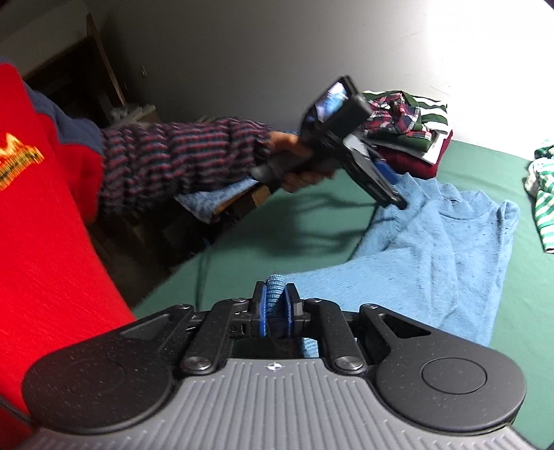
Operator: What's the camera depth reading for the spot at [385, 67]? Reply in plain English.
Robot: I'd estimate 553 millimetres.
Operator: please estimate depth for the spot at [284, 183]
Reply in plain English.
Robot: Approximately 362 millimetres.
Operator: Can you tell me which is farther away, the spot at [325, 204] or the spot at [268, 162]? Reply in plain English.
Robot: The spot at [325, 204], I'd say.
Operator: Okay, the spot at [112, 252] versus the spot at [466, 165]: which one's closer to the camera? Reply in plain English.
Robot: The spot at [466, 165], I think.
Operator: Estimate the real-world distance between the spot at [284, 183] and the spot at [112, 252]. Reply in plain English.
Robot: It's about 1924 millimetres.
Operator: How far into the scene is the spot at [272, 116], counting from the camera? Reply in plain English.
Robot: The depth is 953 millimetres.
Operator: how far between the spot at [385, 67] and the spot at [268, 162]
Reply in plain English.
Robot: It comes to 495 millimetres.
